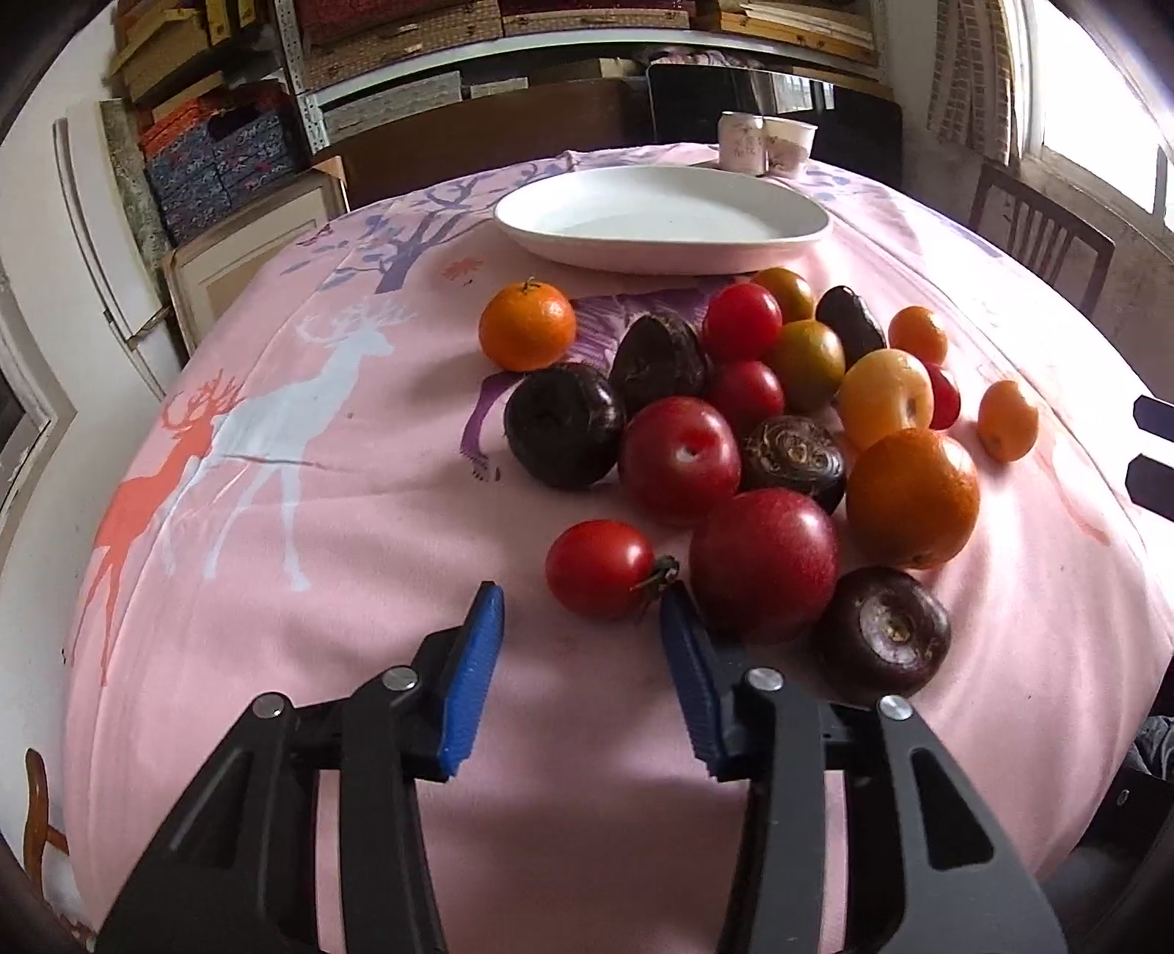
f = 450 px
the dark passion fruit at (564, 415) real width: 4.1cm
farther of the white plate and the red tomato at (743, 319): the white plate
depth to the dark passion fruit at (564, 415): 14.7cm
